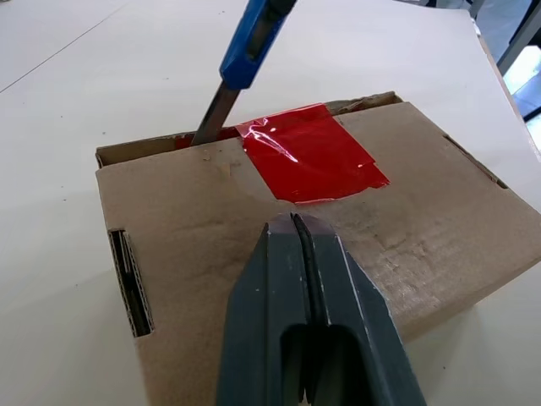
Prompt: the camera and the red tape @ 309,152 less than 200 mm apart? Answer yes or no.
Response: Yes

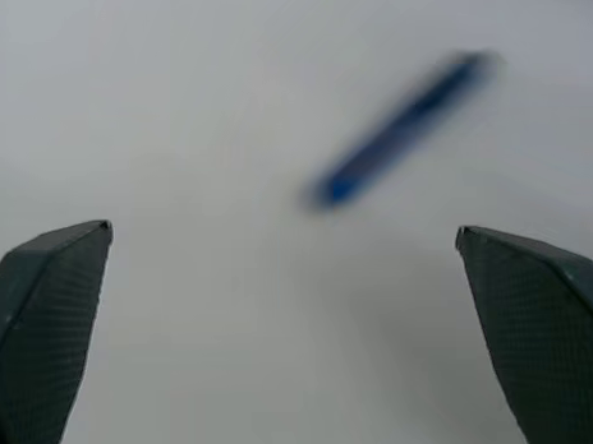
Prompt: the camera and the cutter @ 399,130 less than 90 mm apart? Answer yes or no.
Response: No

